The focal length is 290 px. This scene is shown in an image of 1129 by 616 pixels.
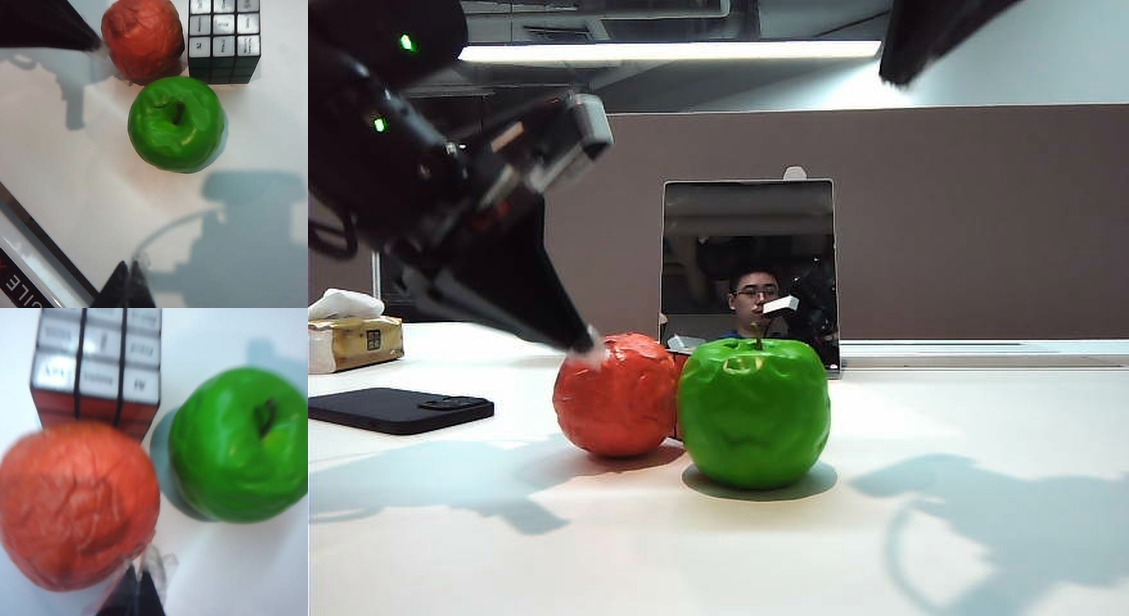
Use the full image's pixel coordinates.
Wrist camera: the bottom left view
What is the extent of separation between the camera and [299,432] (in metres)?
0.137

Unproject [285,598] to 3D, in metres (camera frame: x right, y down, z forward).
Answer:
(0.084, 0.087, 0.184)

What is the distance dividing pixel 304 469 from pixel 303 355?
0.522 feet

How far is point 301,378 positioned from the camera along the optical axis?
0.239 meters

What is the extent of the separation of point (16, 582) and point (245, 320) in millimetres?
249

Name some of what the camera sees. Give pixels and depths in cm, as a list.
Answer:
- green apple (246, 443): 12.7 cm
- orange-red ball (77, 508): 10.6 cm

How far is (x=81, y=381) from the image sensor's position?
5.07 inches

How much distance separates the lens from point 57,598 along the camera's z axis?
0.154m

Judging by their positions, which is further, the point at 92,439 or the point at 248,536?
the point at 248,536

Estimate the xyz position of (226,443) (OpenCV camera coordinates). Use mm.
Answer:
(32, -8, 127)

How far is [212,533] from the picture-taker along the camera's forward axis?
184 millimetres

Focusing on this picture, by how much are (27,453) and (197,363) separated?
15.1 cm

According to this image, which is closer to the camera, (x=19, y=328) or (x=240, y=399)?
(x=240, y=399)

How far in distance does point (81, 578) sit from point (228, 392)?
0.333 ft

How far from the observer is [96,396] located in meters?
0.129

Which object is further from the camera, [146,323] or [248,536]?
[248,536]

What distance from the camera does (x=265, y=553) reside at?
0.619 ft

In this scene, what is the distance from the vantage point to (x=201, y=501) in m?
0.148
